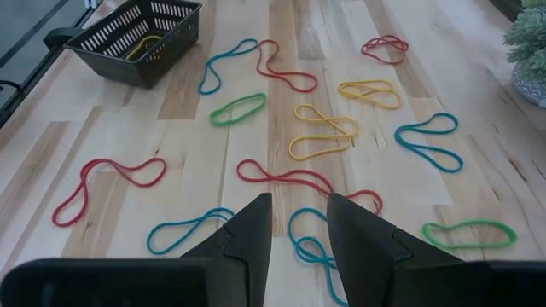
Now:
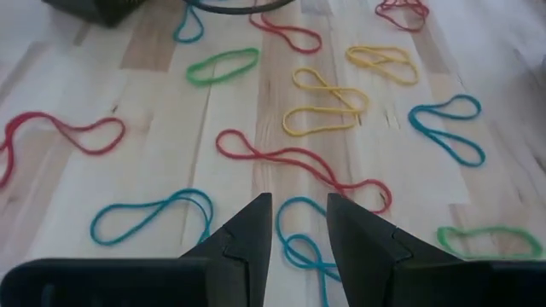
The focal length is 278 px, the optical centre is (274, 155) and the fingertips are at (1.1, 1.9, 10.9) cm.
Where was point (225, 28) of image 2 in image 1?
[238, 79]
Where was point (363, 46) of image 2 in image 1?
[353, 81]
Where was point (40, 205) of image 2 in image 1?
[109, 228]
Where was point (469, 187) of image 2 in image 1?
[450, 189]
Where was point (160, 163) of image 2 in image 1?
[195, 190]
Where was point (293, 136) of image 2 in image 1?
[298, 161]
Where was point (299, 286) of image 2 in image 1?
[309, 277]
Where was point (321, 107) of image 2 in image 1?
[319, 135]
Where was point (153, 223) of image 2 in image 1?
[192, 235]
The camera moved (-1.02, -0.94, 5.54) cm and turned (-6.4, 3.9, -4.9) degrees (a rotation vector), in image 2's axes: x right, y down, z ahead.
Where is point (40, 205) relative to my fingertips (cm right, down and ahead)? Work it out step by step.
Same point in image 1: (109, 228)
Lens distortion: small
Corrected for the turn = (109, 228) rotated by (6.4, -3.9, 4.9) degrees = (82, 183)
Disparity in x = 82 - 40 = 42 px
Pixels from centre = 82 - 274 = -192 px
Depth = (focal length * move right - pixels from centre * move ahead) / disparity = (278 * (-1.02) - (-192) * 5.54) / 42 = (-283.56 - (-1063.68)) / 42 = 780.12 / 42 = 18.6 cm
Right of the camera ~ -16.0 cm
Down from the camera ~ 3.4 cm
Offset = (right, down, depth) - fingertips = (-16.0, 3.4, 18.6) - (1.1, 1.9, 10.9) = (-17.1, 1.5, 7.7) cm
Between the fingers? no
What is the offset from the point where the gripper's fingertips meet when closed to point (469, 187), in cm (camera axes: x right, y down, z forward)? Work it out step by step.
Same point in image 1: (450, 189)
Lens distortion: small
Corrected for the turn = (450, 189) rotated by (6.4, -3.9, 4.9) degrees = (421, 170)
Disparity in x = 421 - 469 = -48 px
Pixels from centre = 421 - 274 = 147 px
Depth = (focal length * move right - pixels from centre * move ahead) / disparity = (278 * (-1.02) - 147 * 5.54) / (-48) = (-283.56 - 814.38) / (-48) = -1097.94 / (-48) = 22.9 cm
Right of the camera ~ 16.3 cm
Down from the camera ~ 2.7 cm
Offset = (right, down, depth) - fingertips = (16.3, 2.7, 22.9) - (1.1, 1.9, 10.9) = (15.2, 0.8, 12.0) cm
Between the fingers? no
